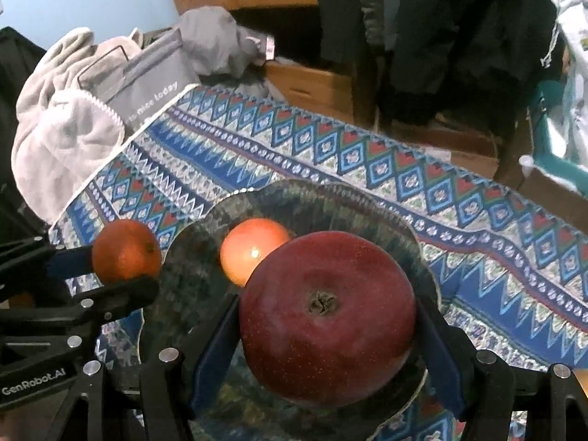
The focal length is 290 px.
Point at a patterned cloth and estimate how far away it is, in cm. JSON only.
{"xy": [550, 297], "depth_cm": 20.4}
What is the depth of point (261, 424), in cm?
18.6
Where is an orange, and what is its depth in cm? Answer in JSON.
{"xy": [255, 237], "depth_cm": 23.4}
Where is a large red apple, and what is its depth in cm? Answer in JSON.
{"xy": [327, 307], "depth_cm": 8.8}
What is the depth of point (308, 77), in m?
0.766
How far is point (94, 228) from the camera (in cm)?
32.5
